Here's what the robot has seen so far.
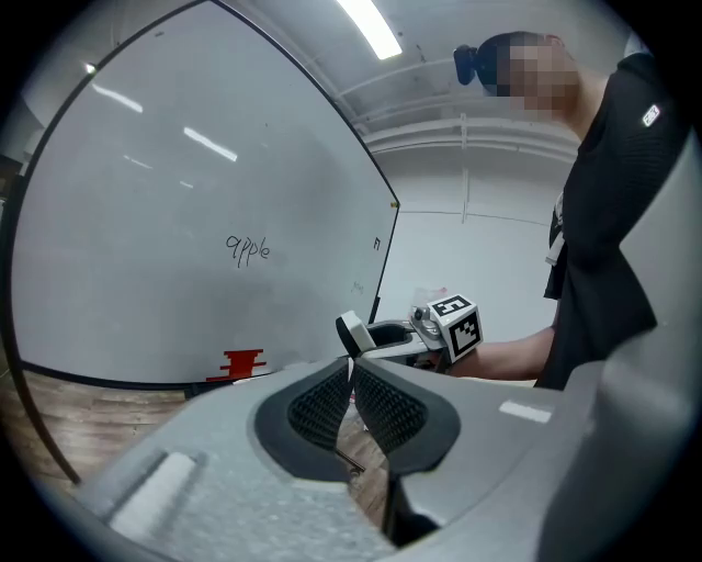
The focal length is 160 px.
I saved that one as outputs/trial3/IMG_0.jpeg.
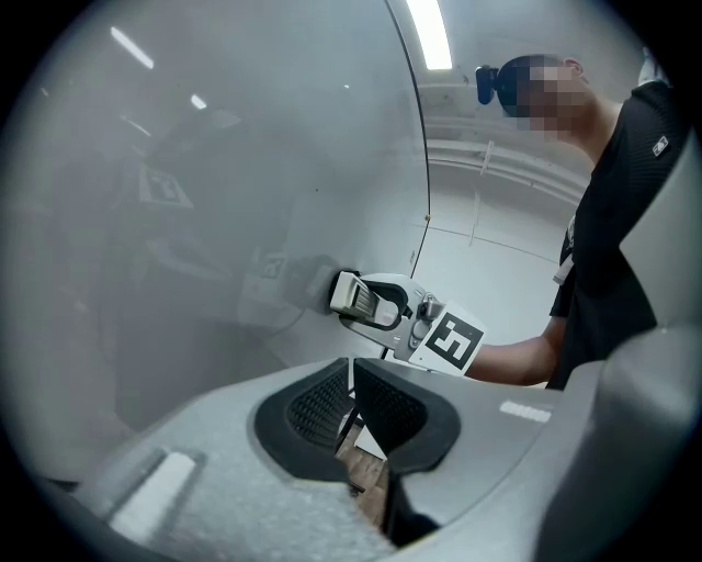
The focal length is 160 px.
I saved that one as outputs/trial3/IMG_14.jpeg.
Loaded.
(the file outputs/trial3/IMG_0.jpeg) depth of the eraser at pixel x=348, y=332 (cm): 22.0
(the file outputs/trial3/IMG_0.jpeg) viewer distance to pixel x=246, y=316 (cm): 36.3
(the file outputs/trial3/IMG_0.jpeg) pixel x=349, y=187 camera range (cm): 58.9
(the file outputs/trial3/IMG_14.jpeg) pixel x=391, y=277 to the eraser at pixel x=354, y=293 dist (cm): 7.0
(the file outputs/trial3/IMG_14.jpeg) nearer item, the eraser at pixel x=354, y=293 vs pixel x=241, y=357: pixel x=241, y=357
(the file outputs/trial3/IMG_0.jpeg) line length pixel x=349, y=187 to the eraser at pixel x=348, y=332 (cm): 56.5
